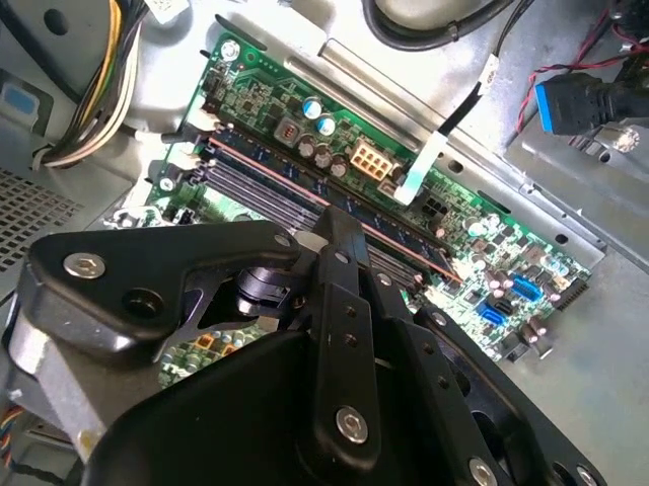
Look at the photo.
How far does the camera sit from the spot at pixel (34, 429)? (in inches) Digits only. 8.8
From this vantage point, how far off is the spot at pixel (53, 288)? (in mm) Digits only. 63
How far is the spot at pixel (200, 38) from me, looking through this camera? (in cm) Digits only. 18.1
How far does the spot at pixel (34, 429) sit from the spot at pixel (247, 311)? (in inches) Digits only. 8.0
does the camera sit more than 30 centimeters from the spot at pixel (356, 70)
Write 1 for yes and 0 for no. 0
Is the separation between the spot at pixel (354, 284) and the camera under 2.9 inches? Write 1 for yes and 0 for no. 0
